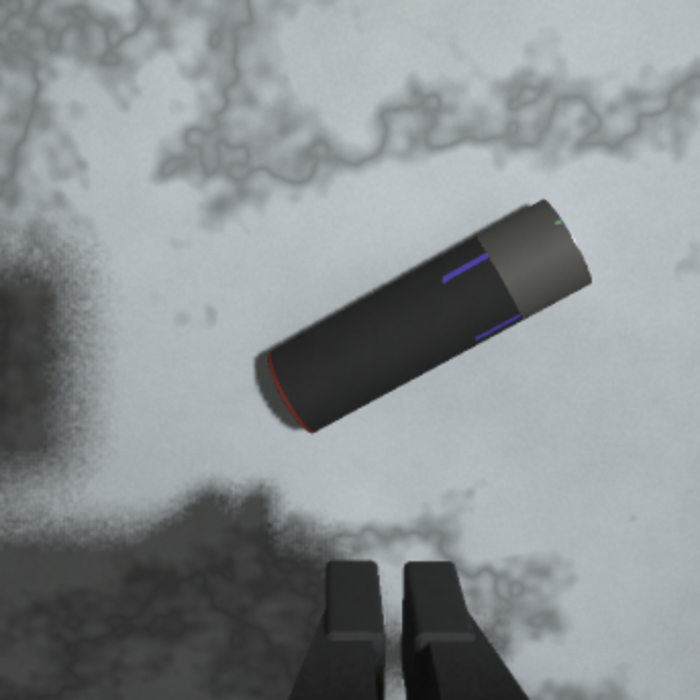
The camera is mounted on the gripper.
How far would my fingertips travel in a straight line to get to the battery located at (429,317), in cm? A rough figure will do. 8 cm.
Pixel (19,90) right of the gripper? No.
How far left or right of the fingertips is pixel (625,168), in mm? Right: 58 mm.
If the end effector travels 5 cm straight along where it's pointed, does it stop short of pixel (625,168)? Yes.
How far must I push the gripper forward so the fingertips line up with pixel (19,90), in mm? 101 mm.
